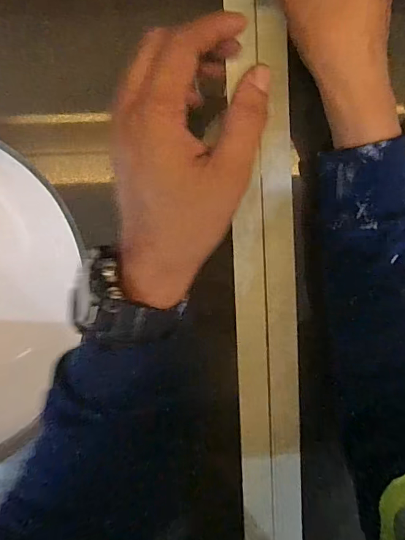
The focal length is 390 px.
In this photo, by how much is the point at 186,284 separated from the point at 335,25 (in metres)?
0.18

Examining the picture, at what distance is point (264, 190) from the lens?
31.5cm

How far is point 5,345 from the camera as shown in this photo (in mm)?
518

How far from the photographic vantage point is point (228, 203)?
21.1 centimetres

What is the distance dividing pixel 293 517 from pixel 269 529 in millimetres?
23

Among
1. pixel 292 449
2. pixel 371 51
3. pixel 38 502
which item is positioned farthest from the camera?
pixel 292 449

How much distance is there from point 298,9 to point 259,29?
0.07 metres

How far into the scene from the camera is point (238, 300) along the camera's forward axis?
0.34 meters

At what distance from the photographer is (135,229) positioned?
0.717ft

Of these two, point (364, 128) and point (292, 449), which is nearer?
point (364, 128)

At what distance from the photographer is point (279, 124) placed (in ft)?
1.00

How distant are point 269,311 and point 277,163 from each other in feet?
0.41

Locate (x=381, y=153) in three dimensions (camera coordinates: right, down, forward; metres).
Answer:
(0.111, -0.072, 0.229)

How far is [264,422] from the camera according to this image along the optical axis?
356mm

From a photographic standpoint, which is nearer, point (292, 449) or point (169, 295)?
point (169, 295)

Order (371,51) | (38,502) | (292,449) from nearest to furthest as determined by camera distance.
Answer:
(371,51) < (38,502) < (292,449)

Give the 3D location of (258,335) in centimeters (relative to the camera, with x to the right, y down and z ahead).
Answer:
(4.8, 5.3, 34.2)

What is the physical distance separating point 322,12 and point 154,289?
196 mm

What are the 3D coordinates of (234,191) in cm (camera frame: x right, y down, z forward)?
(1.8, -4.3, 20.7)

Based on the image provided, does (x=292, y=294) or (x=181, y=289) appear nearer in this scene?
(x=181, y=289)

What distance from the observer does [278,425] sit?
35.6 cm

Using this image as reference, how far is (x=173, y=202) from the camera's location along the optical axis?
0.20m
